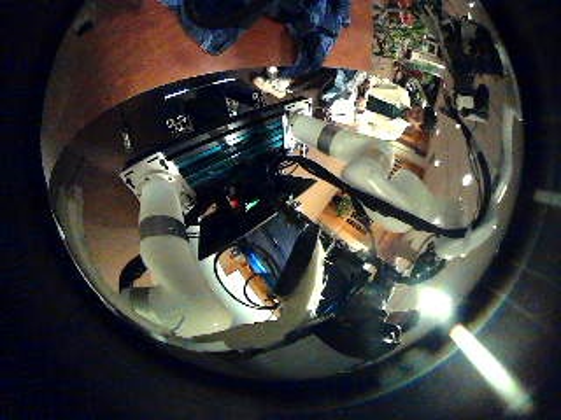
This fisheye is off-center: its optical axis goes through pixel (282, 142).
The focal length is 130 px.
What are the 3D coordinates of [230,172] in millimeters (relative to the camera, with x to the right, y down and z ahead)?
(-151, 89, 366)

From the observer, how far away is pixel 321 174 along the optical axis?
0.264m

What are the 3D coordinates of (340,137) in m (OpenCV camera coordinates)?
(0.149, -0.011, 0.322)

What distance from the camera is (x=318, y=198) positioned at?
3069mm

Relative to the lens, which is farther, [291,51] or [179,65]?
[291,51]

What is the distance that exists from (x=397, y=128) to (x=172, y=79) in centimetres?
137.2

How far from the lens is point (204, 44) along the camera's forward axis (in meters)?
0.154

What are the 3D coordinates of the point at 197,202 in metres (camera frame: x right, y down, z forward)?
(-0.243, 0.173, 0.317)

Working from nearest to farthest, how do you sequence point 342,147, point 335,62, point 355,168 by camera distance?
point 355,168, point 342,147, point 335,62

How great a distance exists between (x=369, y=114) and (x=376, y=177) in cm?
93.5

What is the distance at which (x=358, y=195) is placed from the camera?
212 mm

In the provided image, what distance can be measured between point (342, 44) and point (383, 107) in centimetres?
80.3

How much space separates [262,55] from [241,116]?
163mm

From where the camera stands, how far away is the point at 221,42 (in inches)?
7.04

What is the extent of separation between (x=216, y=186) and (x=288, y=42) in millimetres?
423

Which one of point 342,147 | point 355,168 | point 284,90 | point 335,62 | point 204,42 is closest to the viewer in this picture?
point 204,42

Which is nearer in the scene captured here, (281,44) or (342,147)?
(281,44)

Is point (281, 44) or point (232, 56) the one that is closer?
point (232, 56)

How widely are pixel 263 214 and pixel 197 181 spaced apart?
0.194 metres

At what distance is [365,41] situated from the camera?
46.8cm

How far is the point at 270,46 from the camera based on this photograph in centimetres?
24.0

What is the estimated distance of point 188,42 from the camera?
14.7cm

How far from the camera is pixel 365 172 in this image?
22.3 centimetres
